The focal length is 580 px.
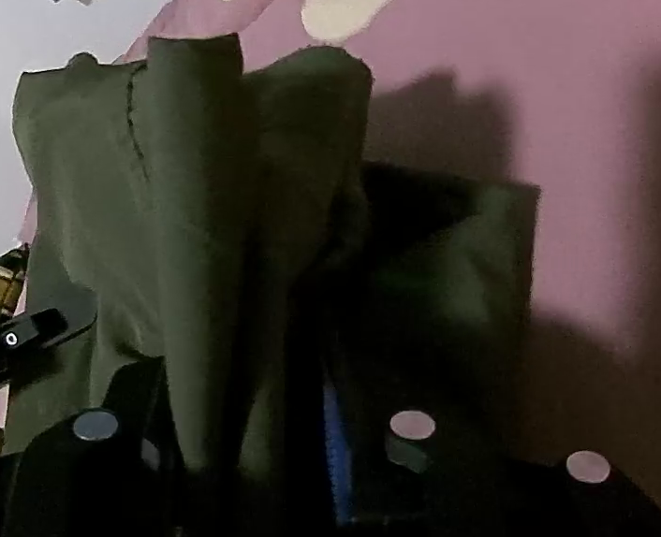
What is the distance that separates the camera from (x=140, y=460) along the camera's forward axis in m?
0.078

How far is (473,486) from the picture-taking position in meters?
0.070

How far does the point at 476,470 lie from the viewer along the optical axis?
72 millimetres

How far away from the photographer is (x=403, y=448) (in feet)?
0.253

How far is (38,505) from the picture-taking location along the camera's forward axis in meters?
0.060

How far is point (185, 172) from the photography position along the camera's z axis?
0.098 metres

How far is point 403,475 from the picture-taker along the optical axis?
0.076m

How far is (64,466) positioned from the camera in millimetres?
68
